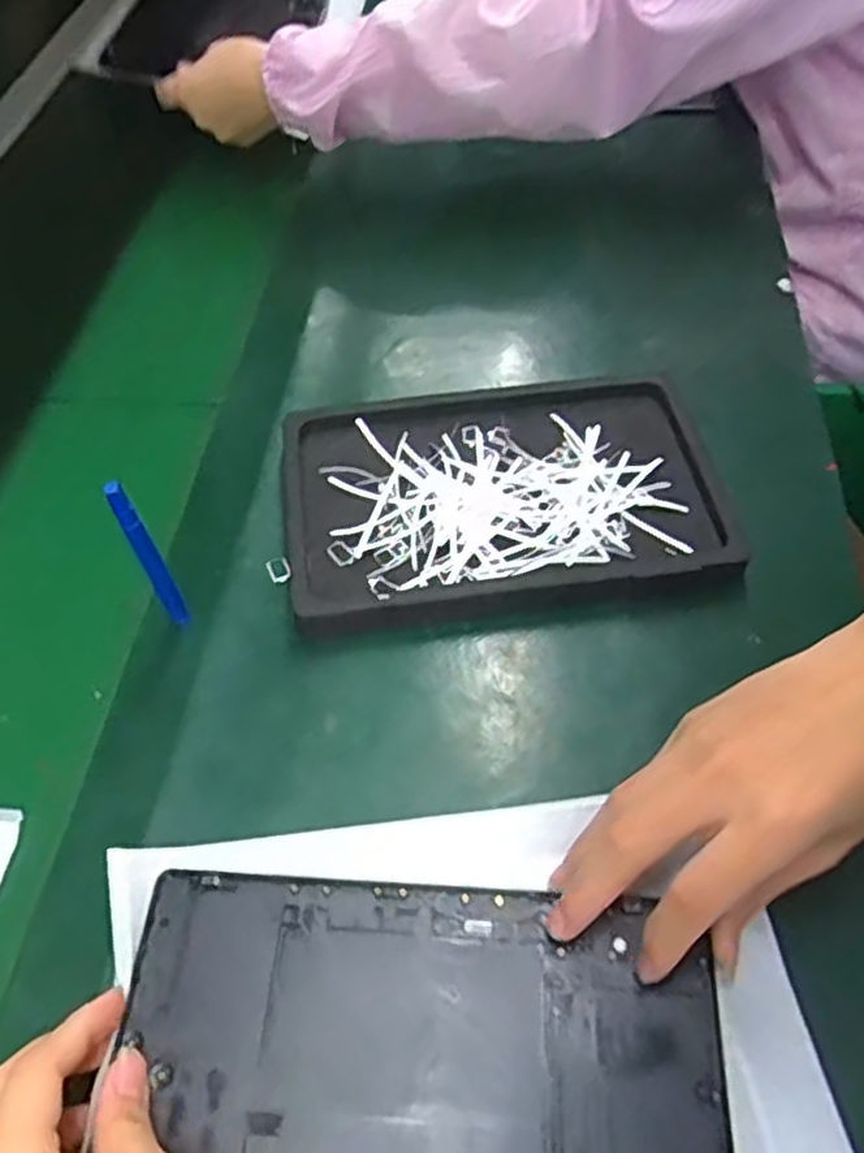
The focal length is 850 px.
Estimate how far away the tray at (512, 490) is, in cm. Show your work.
Endpoints: (283, 531), (715, 475)
Physical span ≈ 25.5 cm
Span in the image = √((715 - 283)² + (531 - 475)²) = 436 px
Distance from the camera = focal length × physical span / span in the image = 850 × 25.5 / 436 = 49.7 cm
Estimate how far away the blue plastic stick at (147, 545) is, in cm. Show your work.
Endpoints: (110, 481), (185, 626)
Physical span ≈ 8.0 cm
Span in the image = √((185 - 110)² + (626 - 481)²) = 163 px
Distance from the camera = focal length × physical span / span in the image = 850 × 8.0 / 163 = 41.7 cm
